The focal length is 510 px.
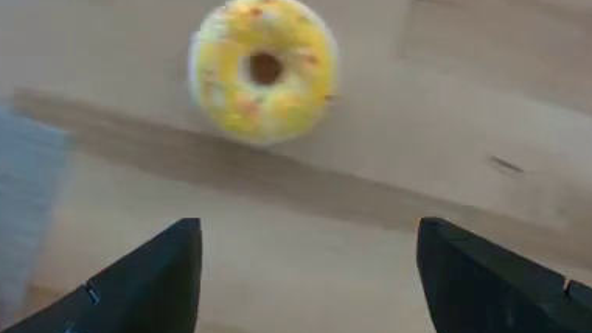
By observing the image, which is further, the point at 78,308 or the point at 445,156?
the point at 445,156

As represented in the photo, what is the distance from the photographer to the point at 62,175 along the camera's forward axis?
0.185 metres

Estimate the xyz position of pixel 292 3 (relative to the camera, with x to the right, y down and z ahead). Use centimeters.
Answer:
(-0.1, -5.2, 16.2)

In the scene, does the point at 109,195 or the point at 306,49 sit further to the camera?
the point at 109,195

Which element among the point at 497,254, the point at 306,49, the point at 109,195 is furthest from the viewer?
the point at 109,195

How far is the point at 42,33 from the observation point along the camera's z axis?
0.573ft

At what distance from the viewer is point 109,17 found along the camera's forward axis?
175 millimetres

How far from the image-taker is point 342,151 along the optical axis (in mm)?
188

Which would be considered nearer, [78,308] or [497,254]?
[78,308]

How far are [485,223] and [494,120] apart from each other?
3.9 centimetres

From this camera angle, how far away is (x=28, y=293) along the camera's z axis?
0.194m

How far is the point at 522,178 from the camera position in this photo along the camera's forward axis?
0.192m

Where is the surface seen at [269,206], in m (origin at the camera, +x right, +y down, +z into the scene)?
(-0.010, 0.015, 0.191)

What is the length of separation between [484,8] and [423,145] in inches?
2.05

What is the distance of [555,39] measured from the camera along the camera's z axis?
182 millimetres

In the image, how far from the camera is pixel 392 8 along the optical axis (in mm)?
178

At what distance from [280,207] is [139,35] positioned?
81mm

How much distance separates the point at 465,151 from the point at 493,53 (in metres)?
0.036

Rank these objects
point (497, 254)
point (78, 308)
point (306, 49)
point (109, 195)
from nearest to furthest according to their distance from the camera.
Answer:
point (78, 308)
point (497, 254)
point (306, 49)
point (109, 195)

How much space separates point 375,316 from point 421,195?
52 mm

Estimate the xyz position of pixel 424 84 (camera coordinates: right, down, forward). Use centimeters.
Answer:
(4.6, -2.9, 18.4)

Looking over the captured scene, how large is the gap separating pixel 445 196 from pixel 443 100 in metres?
0.036

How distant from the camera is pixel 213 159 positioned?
18.6cm
